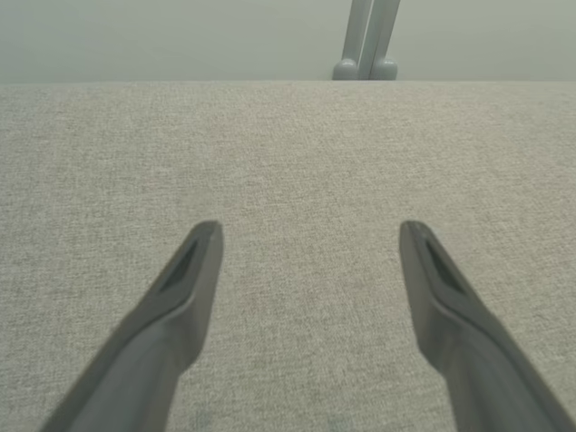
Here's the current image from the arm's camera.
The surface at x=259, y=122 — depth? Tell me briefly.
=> Roughly 29.7 centimetres.
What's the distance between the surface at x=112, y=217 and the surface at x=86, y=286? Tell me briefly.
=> ~4.1 centimetres
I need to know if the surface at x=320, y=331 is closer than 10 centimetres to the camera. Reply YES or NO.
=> NO
